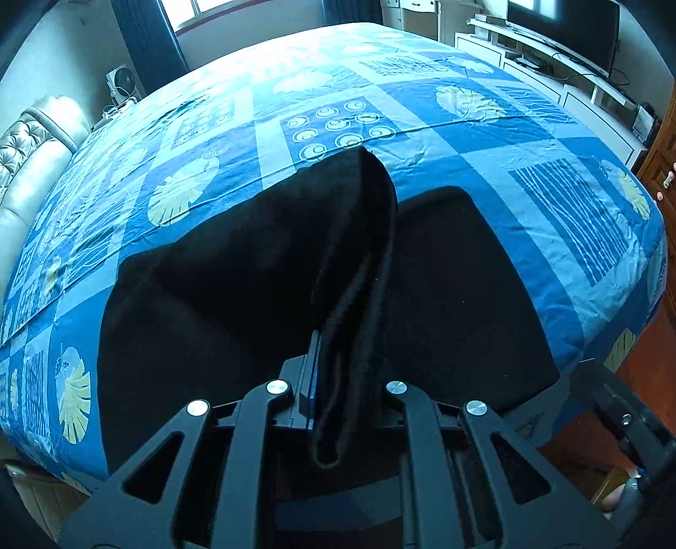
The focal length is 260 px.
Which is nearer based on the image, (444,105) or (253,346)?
(253,346)

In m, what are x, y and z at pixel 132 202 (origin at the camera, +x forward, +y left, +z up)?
(0.312, 0.331, 0.114)

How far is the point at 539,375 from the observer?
0.344 ft

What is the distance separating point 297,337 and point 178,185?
30.4cm

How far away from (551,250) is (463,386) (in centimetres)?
17.2

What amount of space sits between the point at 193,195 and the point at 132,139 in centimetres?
55.2

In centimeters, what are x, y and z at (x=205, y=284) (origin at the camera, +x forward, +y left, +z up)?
(14.3, 7.9, -0.7)

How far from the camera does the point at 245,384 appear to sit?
130mm

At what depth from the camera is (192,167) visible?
31.8 centimetres

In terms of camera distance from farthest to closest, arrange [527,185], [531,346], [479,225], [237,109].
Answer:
[237,109]
[527,185]
[479,225]
[531,346]

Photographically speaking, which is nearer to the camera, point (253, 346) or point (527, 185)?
point (253, 346)

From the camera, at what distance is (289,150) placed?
0.961ft

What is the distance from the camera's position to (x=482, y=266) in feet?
0.464

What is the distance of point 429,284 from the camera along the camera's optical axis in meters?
0.139

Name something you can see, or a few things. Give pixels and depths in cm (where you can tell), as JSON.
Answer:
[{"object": "wooden cabinet", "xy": [663, 168]}, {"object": "TV", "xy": [562, 30]}, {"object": "padded headboard", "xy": [30, 156]}, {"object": "blue bedspread", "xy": [485, 139], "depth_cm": 26.5}]

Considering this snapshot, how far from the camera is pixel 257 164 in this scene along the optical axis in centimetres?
28.8

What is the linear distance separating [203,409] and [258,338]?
7.4 cm

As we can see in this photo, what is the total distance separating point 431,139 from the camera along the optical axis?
10.71 inches
